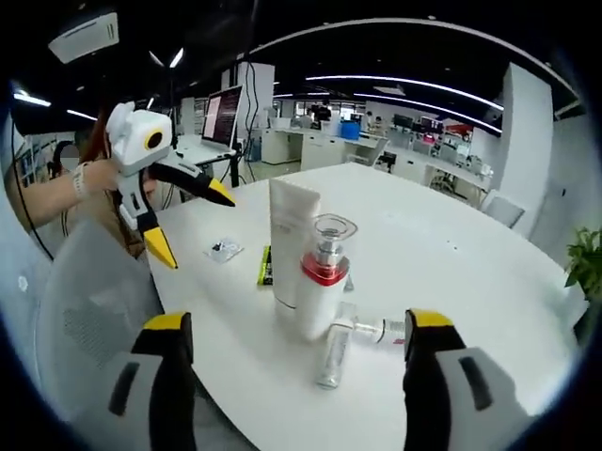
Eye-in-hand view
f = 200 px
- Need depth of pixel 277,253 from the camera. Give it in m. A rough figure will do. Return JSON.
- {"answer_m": 0.2}
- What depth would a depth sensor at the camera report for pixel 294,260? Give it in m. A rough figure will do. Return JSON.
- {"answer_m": 0.2}
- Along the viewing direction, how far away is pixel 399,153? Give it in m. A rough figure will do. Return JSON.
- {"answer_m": 2.1}
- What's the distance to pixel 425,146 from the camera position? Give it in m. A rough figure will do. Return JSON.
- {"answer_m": 3.3}
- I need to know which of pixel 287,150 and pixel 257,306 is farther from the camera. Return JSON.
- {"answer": "pixel 287,150"}
